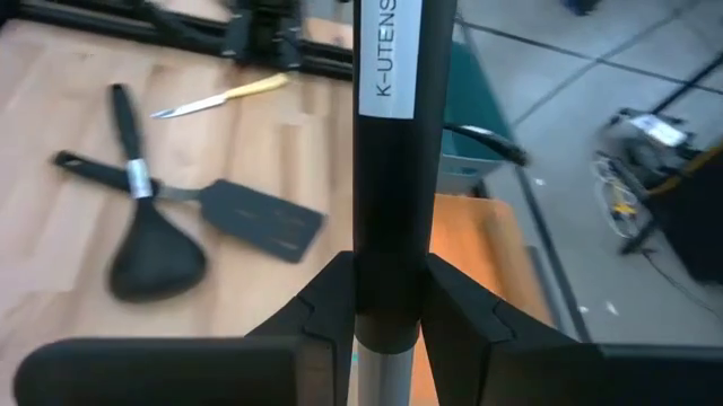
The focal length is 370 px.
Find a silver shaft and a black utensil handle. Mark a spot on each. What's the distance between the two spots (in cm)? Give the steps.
Silver shaft: pixel (385, 370), depth: about 10.3 cm
Black utensil handle: pixel (129, 135), depth: about 46.5 cm
Difference in the image plane: about 33.0 cm
Depth difference = 46.5 - 10.3 = 36.2 cm
Total distance = sqrt(difference in the image plane^2 + depth difference^2) = sqrt(33.0^2 + 36.2^2) = 49.0 cm
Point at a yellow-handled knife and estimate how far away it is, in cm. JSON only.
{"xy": [269, 84], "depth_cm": 60.4}
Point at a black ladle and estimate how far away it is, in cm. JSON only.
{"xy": [159, 261], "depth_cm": 37.3}
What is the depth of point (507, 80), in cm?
253.1
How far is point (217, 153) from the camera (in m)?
0.510
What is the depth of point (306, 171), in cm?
53.8
